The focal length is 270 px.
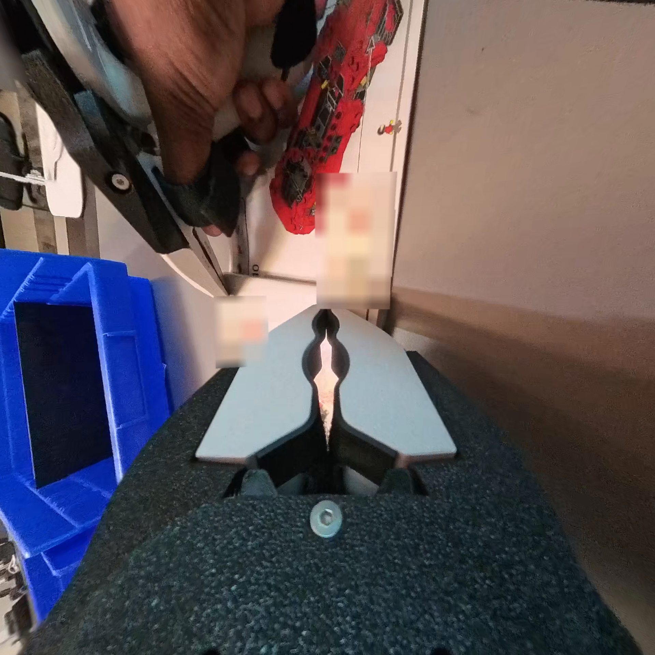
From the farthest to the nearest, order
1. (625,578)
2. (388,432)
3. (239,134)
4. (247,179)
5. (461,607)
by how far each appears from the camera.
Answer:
(247,179), (239,134), (625,578), (388,432), (461,607)

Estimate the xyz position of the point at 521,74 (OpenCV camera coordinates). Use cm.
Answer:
(6.8, -8.8, 9.6)

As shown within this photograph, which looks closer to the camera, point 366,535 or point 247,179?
point 366,535

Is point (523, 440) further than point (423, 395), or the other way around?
point (523, 440)

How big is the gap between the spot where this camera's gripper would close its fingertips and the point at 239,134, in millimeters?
104

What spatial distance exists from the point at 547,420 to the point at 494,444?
2.32 inches

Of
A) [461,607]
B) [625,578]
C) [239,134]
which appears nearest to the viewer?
[461,607]

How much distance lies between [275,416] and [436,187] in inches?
4.37

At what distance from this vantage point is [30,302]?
0.968 ft

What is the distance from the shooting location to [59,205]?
1.317ft

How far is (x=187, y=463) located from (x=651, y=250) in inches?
5.65

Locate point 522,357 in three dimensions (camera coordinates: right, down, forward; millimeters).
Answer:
(76, 12, 106)

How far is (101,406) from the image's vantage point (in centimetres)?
33.1

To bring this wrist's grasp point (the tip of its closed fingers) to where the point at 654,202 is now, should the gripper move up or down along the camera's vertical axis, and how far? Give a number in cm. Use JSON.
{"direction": "up", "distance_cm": 2.9}

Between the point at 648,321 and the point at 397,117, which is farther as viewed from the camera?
the point at 397,117

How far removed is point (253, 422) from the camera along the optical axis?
72mm

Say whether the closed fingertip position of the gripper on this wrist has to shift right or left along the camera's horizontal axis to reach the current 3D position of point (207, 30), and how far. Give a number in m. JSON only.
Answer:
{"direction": "left", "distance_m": 0.040}

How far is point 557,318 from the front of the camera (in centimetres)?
9.9

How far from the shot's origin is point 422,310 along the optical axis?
0.126 m

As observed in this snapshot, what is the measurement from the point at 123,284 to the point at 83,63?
0.184 m

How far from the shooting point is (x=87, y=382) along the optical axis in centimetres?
32.5

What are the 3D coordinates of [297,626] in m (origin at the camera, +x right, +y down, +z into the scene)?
(-0.004, 0.042, 0.039)

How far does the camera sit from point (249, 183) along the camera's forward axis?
17.7 centimetres

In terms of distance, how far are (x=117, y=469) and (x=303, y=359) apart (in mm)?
232

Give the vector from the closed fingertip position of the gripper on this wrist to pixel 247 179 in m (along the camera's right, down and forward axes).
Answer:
(-0.052, -0.087, 0.033)

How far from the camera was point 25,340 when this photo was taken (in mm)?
287

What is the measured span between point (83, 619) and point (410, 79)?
179 mm
